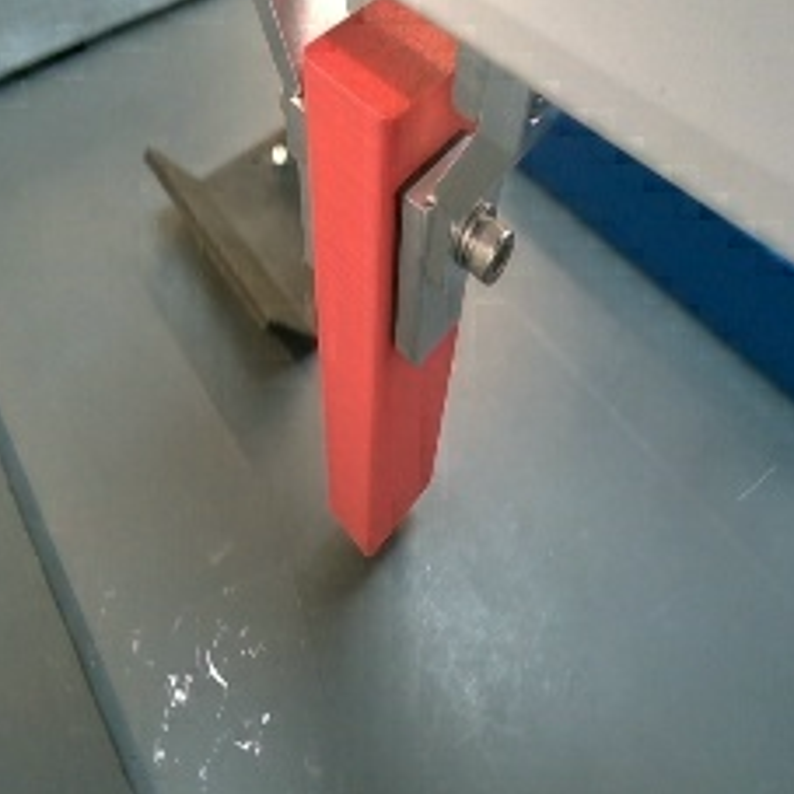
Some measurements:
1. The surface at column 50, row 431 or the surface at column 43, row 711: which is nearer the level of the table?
The surface at column 50, row 431 is lower.
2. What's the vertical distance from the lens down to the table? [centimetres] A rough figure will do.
It's 23 centimetres up.
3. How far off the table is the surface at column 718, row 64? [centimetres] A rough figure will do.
Its height is 20 centimetres.
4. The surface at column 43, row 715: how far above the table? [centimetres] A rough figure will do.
It's 2 centimetres up.
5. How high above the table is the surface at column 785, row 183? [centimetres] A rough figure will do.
Its height is 19 centimetres.
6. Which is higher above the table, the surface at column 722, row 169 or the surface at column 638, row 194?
It's the surface at column 722, row 169.
